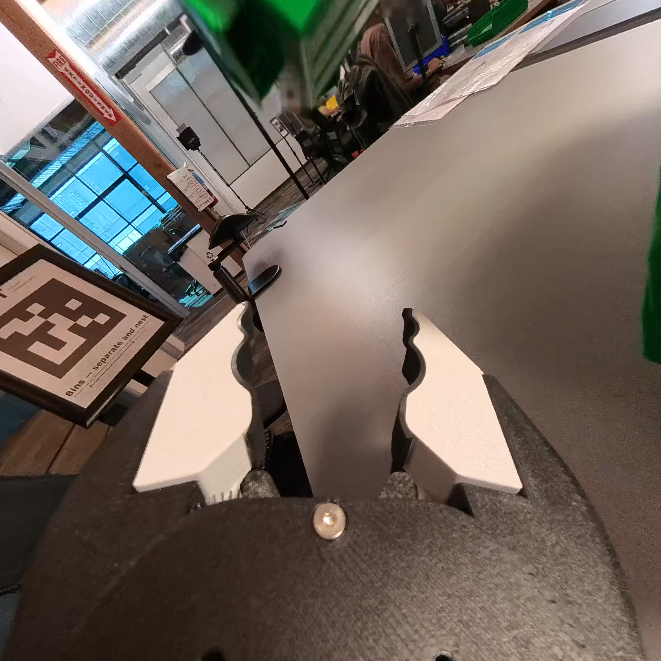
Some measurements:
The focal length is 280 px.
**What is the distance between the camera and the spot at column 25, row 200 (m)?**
3.146 meters

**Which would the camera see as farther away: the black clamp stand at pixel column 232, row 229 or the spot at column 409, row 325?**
The black clamp stand at pixel column 232, row 229

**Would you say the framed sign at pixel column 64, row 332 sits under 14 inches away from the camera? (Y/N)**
N

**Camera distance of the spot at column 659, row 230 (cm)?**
9.7 centimeters

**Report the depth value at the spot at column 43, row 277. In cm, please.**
53.3 centimeters

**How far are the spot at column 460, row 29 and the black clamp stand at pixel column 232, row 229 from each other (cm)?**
271.4 centimeters

